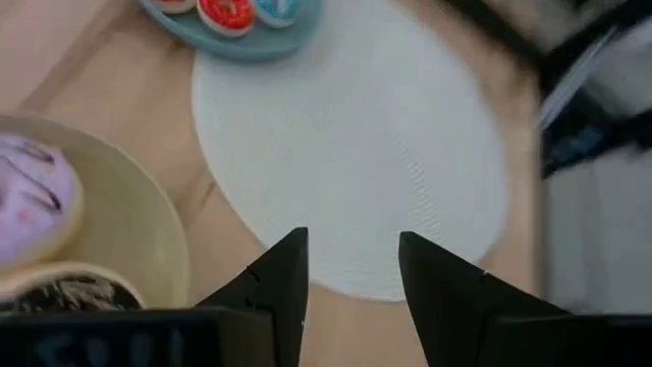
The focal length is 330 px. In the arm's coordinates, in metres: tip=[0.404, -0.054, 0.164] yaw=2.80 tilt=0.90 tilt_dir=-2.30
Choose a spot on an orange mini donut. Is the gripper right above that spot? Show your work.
Orange mini donut: pixel (227, 15)
Where the gripper would land: (250, 301)
Offset right in the picture: about -0.053 m
Offset up in the picture: about 0.230 m
Picture right, in the arm's axes = (cos(yaw), sin(yaw)) = (cos(2.80), sin(2.80)) = (-0.942, 0.335)
Picture up, in the arm's axes = (-sin(yaw), cos(yaw)) = (-0.335, -0.942)
Move = offset right * picture right + offset up * picture up = -0.053 * (-0.942, 0.335) + 0.230 * (-0.335, -0.942) = (-0.027, -0.234) m
Target = tip + move = (0.404, -0.054) + (-0.027, -0.234) = (0.377, -0.288) m
Length of the move = sqrt((-0.027)^2 + (-0.234)^2) = 0.236 m
Lined up (within 0.02 m)? 0.236 >= 0.02, so no
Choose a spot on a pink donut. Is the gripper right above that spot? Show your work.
Pink donut: pixel (42, 203)
Where the gripper would land: (250, 301)
Offset right in the picture: about -0.122 m
Offset up in the picture: about 0.036 m
Picture right, in the arm's axes = (cos(yaw), sin(yaw)) = (cos(2.80), sin(2.80)) = (-0.942, 0.335)
Picture up, in the arm's axes = (-sin(yaw), cos(yaw)) = (-0.335, -0.942)
Move = offset right * picture right + offset up * picture up = -0.122 * (-0.942, 0.335) + 0.036 * (-0.335, -0.942) = (0.103, -0.075) m
Target = tip + move = (0.404, -0.054) + (0.103, -0.075) = (0.507, -0.129) m
Length of the move = sqrt(0.103^2 + (-0.075)^2) = 0.127 m
Lined up (within 0.02 m)? 0.127 >= 0.02, so no
